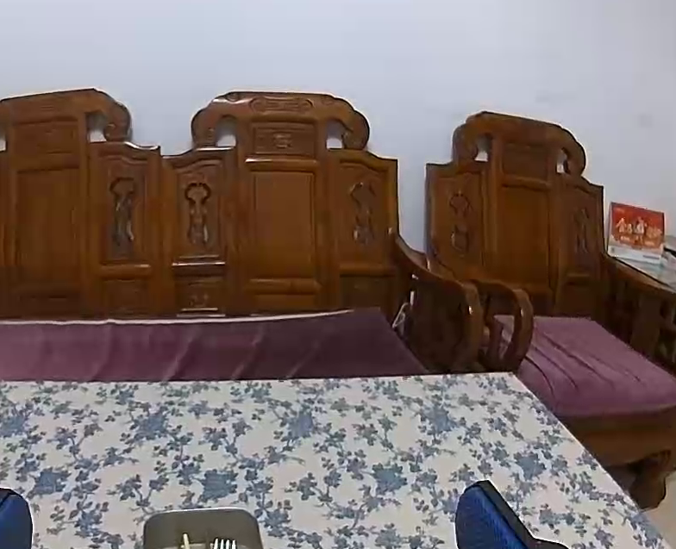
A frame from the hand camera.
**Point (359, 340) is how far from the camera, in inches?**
54.2

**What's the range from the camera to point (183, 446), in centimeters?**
70.6

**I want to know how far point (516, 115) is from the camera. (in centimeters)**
168.2

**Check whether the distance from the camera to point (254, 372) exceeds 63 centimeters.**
yes

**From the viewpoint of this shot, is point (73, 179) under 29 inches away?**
no

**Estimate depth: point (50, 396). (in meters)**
0.786

